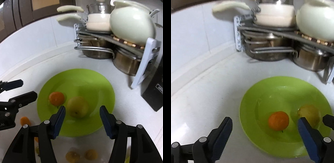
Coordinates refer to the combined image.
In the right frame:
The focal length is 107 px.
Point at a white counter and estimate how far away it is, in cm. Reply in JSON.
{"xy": [188, 104], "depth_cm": 24.9}
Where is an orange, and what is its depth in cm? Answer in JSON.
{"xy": [278, 120], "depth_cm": 19.0}
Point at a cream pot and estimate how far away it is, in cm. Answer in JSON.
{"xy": [319, 21], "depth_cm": 21.1}
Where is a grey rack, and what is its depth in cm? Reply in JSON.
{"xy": [283, 33], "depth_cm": 29.4}
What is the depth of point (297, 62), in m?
0.387
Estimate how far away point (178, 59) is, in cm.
25.8
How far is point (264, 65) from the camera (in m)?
0.388
